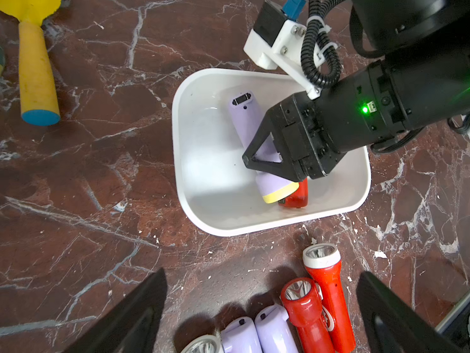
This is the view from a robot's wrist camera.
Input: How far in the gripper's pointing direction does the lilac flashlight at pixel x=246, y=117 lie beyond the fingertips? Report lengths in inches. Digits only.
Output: 7
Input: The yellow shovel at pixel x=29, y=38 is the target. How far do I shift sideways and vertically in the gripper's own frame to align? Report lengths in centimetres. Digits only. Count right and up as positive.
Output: [-23, 10]
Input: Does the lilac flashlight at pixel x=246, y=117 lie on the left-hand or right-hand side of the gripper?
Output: left
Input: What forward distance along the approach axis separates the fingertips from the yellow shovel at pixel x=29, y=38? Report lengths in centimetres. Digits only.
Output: 18
